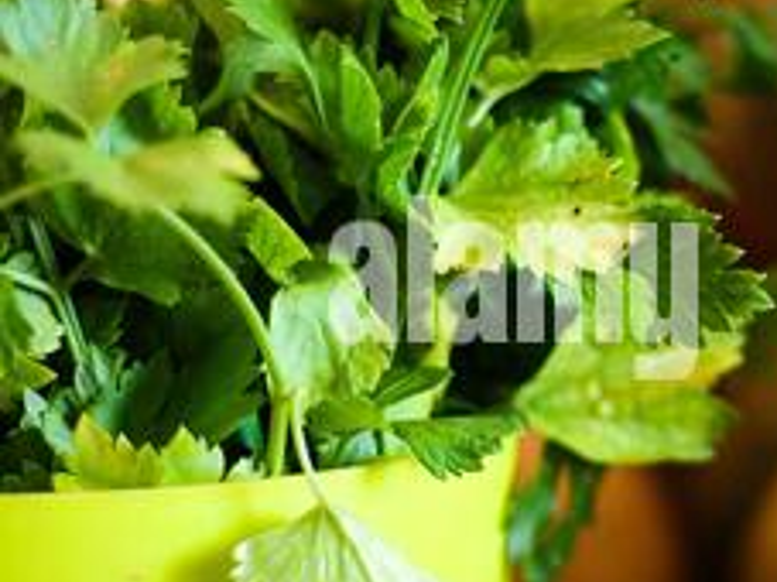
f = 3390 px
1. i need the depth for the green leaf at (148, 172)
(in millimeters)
The green leaf at (148, 172) lies at roughly 676 millimeters from the camera.
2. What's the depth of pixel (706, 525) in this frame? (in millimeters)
The z-distance from the camera to pixel (706, 525) is 1259 millimeters.
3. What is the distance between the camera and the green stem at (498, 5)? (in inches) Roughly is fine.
Measured from the camera, the green stem at (498, 5) is 30 inches away.
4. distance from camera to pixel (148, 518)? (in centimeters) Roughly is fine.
Pixel (148, 518) sits 75 centimeters from the camera.
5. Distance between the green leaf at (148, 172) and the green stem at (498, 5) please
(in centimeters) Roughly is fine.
Between the green leaf at (148, 172) and the green stem at (498, 5), the distance is 13 centimeters.
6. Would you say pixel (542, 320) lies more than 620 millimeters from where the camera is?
yes
